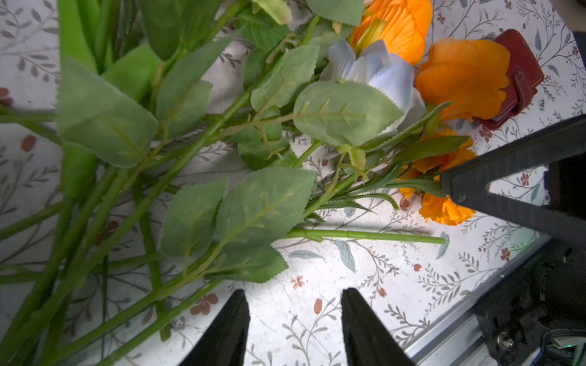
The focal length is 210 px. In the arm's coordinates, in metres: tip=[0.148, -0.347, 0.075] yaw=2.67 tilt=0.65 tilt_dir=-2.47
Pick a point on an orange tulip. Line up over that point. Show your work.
Orange tulip: pixel (462, 74)
Where the gripper would land: (276, 276)
Offset right in the image ≈ 0.140 m
Offset up in the image ≈ 0.134 m
Image right, in the arm's axes = (cos(yaw), sin(yaw)) = (cos(2.67), sin(2.67)) = (-0.891, 0.454)
Image up, in the arm's axes = (-sin(yaw), cos(yaw)) = (-0.454, -0.891)
Move = offset right × image right + offset up × image up = 0.140 × (-0.891, 0.454) + 0.134 × (-0.454, -0.891) = (-0.186, -0.056) m
Target = tip + move = (0.148, -0.347) + (-0.186, -0.056) = (-0.038, -0.403) m
Length of the move = √((-0.186)² + (-0.056)²) = 0.194 m
Lined up before the move (within 0.02 m)? 0.194 ≥ 0.02, so no
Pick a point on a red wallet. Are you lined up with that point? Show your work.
Red wallet: pixel (526, 77)
Where the gripper would land: (276, 276)
Offset right in the image ≈ 0.273 m
Offset up in the image ≈ 0.169 m
Image right, in the arm's axes = (cos(yaw), sin(yaw)) = (cos(2.67), sin(2.67)) = (-0.891, 0.454)
Image up, in the arm's axes = (-sin(yaw), cos(yaw)) = (-0.454, -0.891)
Move = offset right × image right + offset up × image up = 0.273 × (-0.891, 0.454) + 0.169 × (-0.454, -0.891) = (-0.320, -0.027) m
Target = tip + move = (0.148, -0.347) + (-0.320, -0.027) = (-0.172, -0.374) m
Length of the move = √((-0.320)² + (-0.027)²) = 0.321 m
Lined up (within 0.02 m)? 0.321 ≥ 0.02, so no
